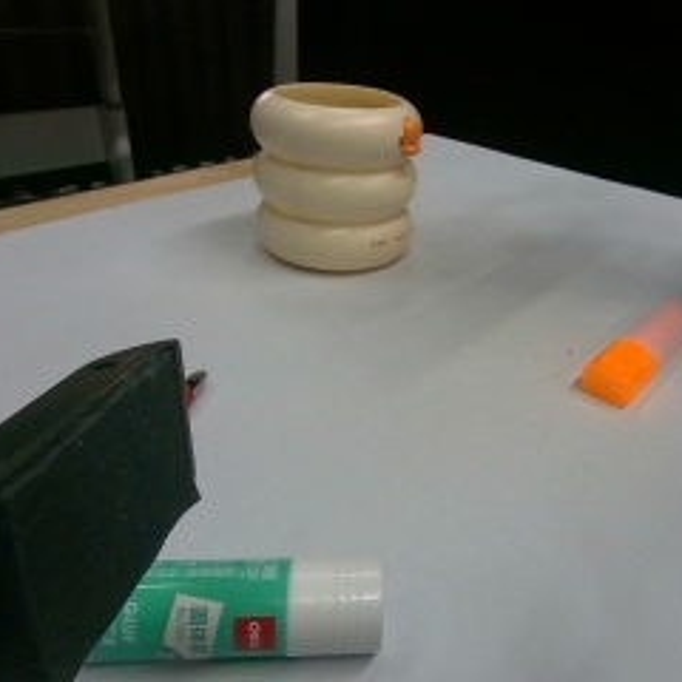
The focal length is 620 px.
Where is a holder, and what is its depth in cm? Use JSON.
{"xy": [336, 177], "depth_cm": 35.8}
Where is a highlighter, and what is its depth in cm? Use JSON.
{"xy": [640, 353], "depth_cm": 30.9}
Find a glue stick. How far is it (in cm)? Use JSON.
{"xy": [245, 606], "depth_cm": 16.0}
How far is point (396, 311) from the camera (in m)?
0.357
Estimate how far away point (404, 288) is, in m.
0.382
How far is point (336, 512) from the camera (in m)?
0.220
